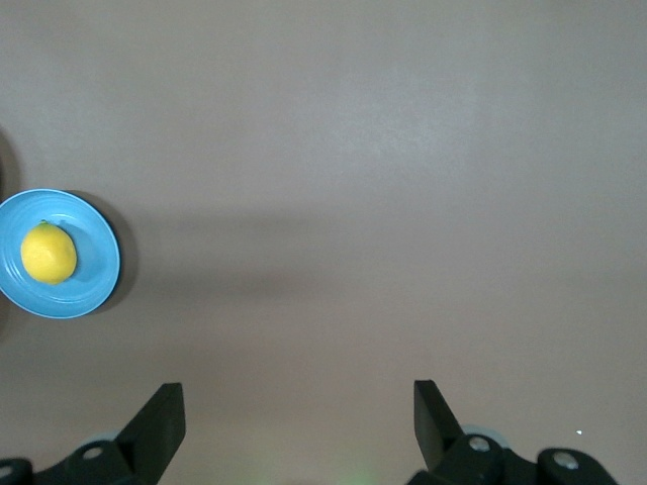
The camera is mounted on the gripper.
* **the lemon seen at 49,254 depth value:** 53.3 centimetres
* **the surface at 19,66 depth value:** 54.6 centimetres
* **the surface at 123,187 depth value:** 57.9 centimetres
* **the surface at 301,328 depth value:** 62.1 centimetres
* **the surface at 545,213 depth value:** 58.6 centimetres
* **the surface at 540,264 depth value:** 60.1 centimetres
